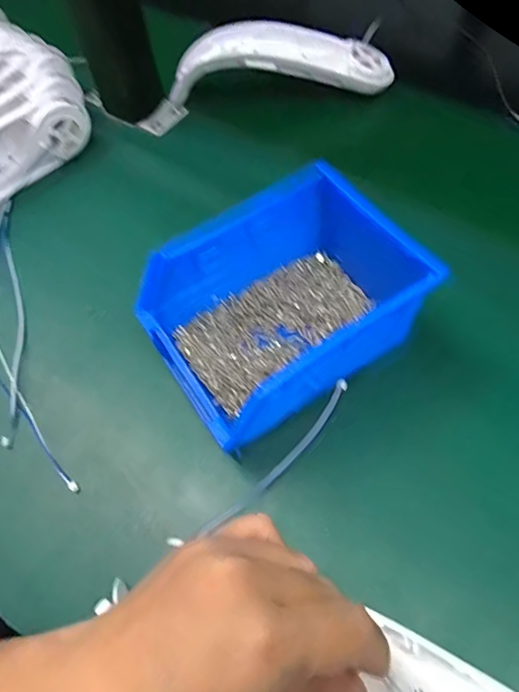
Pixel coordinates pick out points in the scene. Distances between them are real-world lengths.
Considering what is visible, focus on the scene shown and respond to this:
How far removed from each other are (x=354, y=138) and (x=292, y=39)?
11.0cm

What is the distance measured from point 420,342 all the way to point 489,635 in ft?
0.54

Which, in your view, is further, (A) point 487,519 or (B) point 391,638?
(A) point 487,519

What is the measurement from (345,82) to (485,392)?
11.40 inches

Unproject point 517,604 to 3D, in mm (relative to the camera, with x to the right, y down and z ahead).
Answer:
(124, 124, 237)

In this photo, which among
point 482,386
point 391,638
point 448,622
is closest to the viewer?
point 391,638

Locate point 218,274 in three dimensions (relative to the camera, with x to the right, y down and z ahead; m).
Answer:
(-0.025, -0.044, 0.301)

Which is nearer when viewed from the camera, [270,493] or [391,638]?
[391,638]

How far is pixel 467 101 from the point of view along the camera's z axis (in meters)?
0.53

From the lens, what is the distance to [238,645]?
143mm

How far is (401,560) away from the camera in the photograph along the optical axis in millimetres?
255

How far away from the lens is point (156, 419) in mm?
304

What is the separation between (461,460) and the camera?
0.28 meters

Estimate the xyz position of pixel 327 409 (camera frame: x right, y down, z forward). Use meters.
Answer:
(0.039, 0.037, 0.287)

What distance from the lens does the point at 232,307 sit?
0.32m

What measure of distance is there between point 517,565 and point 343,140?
407mm

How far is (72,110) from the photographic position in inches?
15.80

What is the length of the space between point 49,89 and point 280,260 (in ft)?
0.84

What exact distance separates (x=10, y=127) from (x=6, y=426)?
0.795 feet

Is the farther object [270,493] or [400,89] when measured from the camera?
[400,89]

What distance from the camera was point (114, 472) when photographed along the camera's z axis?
28.7 cm

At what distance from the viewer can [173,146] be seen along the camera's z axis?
0.44 meters

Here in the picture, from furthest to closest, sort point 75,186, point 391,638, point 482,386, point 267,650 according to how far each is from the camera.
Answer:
point 75,186 > point 482,386 > point 391,638 > point 267,650
